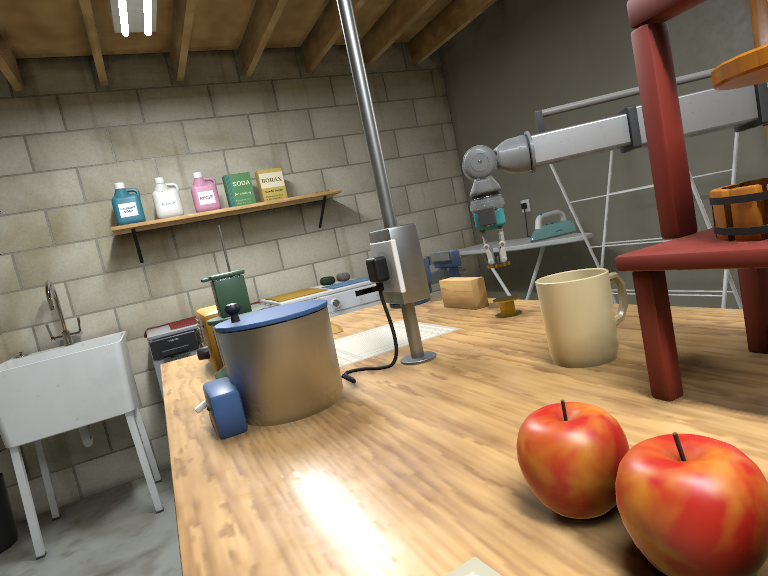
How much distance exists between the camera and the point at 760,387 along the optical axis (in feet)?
1.558

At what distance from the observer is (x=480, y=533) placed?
1.137 ft

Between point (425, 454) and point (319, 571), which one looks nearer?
point (319, 571)

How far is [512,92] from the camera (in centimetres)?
318.2

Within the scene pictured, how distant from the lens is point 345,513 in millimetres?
409

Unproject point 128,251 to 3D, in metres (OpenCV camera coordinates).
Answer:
(-1.468, -0.210, 2.916)

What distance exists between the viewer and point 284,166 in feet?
10.787

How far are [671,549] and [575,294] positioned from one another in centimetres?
39.4

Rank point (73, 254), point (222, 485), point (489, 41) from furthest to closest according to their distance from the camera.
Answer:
point (489, 41), point (73, 254), point (222, 485)

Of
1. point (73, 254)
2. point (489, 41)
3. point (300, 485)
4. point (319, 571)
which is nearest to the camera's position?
point (319, 571)

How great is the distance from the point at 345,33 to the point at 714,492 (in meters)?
0.751

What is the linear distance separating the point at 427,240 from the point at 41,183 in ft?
7.858

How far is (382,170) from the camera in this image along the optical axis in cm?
79.2

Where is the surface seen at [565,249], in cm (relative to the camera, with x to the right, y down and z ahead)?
(110.5, -23.4, 309.1)

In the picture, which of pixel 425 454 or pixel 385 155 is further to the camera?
pixel 385 155

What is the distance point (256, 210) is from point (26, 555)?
6.837ft

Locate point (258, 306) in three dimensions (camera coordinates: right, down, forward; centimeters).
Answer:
(-68.2, 10.1, 275.9)

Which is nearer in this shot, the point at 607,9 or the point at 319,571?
the point at 319,571

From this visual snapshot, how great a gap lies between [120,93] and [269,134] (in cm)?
85.6

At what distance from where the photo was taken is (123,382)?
2.377 meters

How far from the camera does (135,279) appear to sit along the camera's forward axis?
2932mm

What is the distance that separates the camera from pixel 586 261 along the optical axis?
2.966m

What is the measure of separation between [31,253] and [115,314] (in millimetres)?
521
